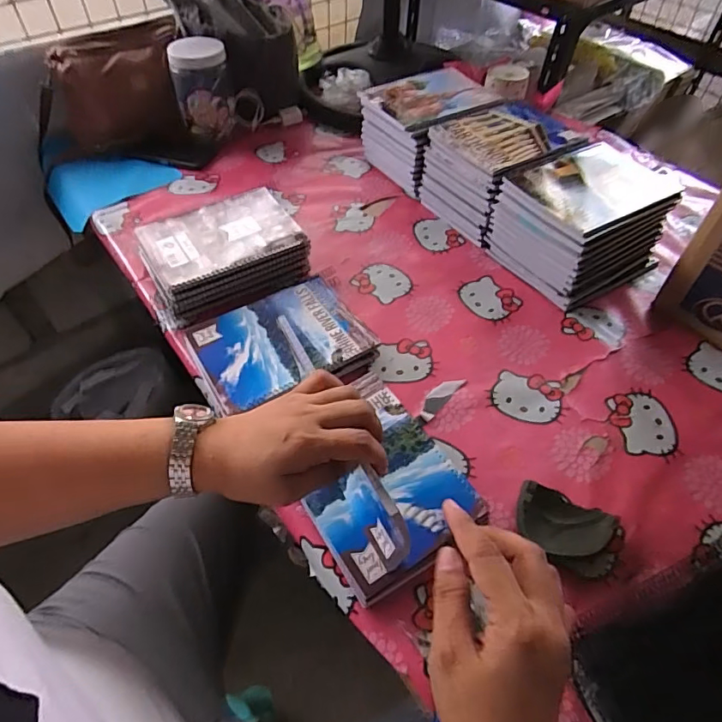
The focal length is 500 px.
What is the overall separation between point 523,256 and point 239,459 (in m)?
0.520

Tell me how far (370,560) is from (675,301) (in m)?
0.519

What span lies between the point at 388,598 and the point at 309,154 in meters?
0.778

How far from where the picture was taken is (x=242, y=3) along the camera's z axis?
2.824ft

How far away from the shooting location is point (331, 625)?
1.123m

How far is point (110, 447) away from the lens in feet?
1.124

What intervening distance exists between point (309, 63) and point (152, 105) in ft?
1.275

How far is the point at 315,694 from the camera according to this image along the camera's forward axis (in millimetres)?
1004

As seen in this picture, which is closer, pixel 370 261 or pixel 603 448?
pixel 603 448

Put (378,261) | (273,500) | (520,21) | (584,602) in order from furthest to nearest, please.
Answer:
1. (520,21)
2. (378,261)
3. (584,602)
4. (273,500)

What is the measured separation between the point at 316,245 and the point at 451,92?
14.07 inches

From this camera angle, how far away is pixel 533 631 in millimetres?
255

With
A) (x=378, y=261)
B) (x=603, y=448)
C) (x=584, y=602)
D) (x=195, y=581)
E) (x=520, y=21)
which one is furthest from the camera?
(x=520, y=21)

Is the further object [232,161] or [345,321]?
[232,161]

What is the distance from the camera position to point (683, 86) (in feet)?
4.722

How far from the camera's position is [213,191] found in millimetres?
839

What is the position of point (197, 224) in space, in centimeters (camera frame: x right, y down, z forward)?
(-22.9, -19.2, 69.9)

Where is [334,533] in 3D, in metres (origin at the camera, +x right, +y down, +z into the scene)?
(-0.024, 0.161, 0.463)

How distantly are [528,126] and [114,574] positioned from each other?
2.684 feet

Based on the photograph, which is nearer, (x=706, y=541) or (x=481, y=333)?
(x=706, y=541)

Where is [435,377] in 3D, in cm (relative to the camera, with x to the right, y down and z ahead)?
(9.1, 2.0, 60.9)

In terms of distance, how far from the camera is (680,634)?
0.430 meters

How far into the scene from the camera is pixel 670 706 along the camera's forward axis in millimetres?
395
